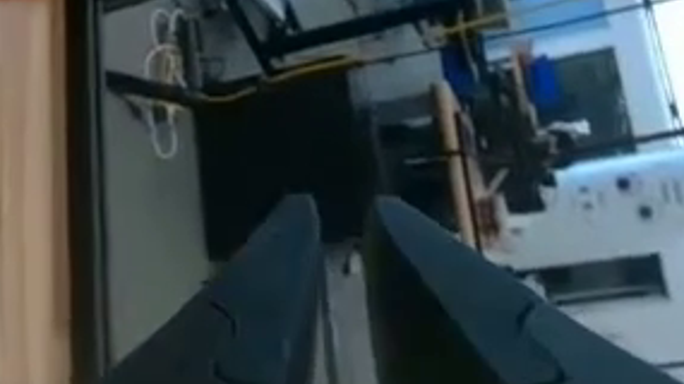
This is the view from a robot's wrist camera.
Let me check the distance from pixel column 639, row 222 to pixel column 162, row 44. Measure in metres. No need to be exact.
2.9m

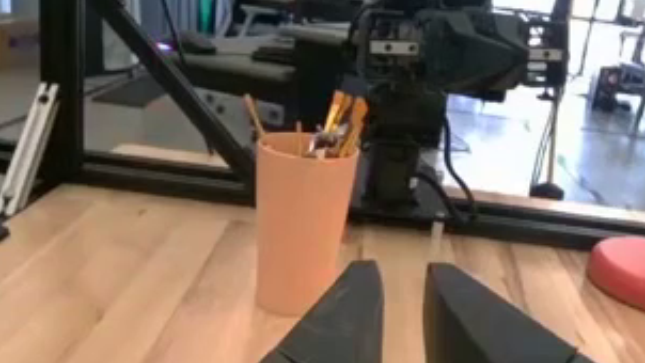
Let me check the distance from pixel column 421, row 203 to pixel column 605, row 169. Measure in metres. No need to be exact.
4.0m

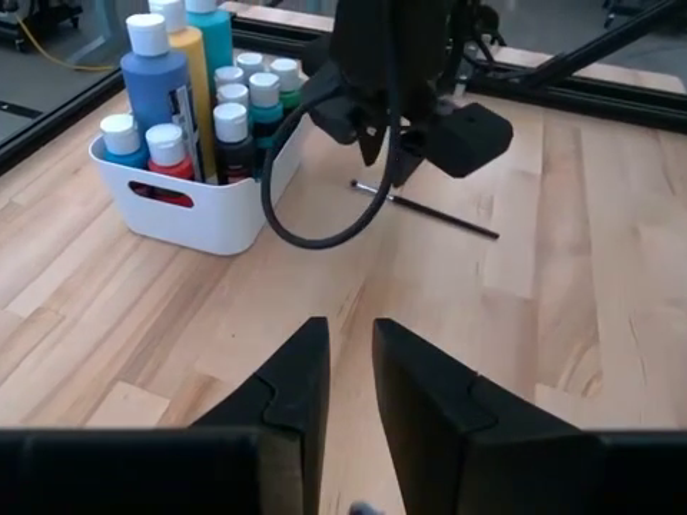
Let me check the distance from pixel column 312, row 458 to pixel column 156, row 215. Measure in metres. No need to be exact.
0.3m

